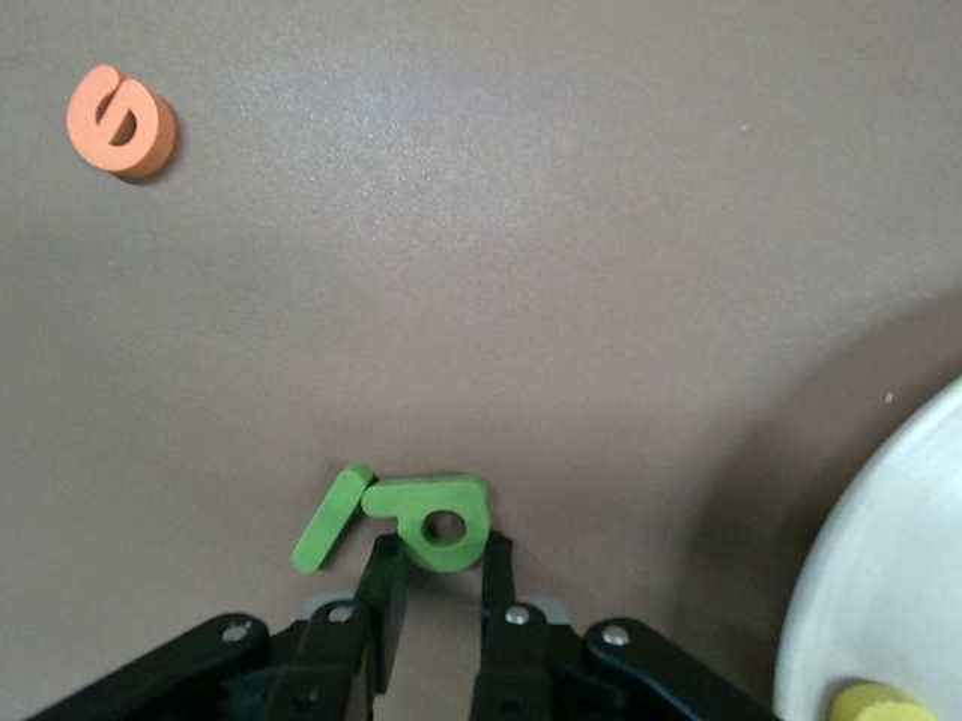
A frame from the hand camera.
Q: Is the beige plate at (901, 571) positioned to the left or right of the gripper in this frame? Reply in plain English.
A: Aligning the TCP with the beige plate at (901, 571) requires a shift to the right.
